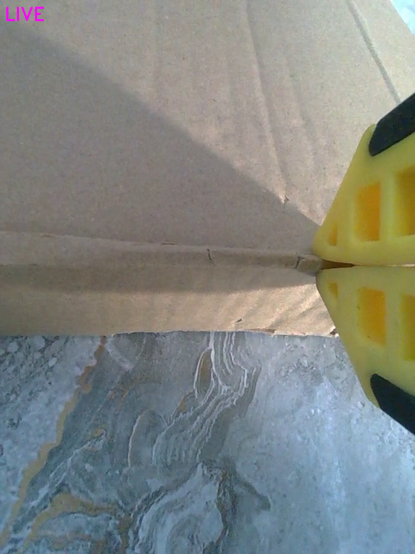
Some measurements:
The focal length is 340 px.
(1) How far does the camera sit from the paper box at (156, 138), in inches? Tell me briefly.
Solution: Depth: 6 in.
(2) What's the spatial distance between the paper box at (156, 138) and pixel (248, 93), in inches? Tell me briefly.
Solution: Just about 3 in.
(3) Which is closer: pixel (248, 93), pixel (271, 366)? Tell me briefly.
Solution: Pixel (271, 366) is nearer.
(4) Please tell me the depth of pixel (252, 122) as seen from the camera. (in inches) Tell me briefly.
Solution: 7 in, roughly.
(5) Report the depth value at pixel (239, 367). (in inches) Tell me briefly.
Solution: 5 in from the camera.
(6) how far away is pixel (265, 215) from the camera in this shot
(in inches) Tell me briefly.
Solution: The camera is 6 in from pixel (265, 215).
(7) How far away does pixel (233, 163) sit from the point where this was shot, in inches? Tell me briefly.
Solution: It's about 6 in away.
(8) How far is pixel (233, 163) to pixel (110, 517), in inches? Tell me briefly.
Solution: About 5 in, straight-line.
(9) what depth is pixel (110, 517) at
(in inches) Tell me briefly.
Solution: I'd estimate 4 in.
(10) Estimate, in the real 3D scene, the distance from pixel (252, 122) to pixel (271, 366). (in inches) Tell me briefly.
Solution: Close to 5 in.
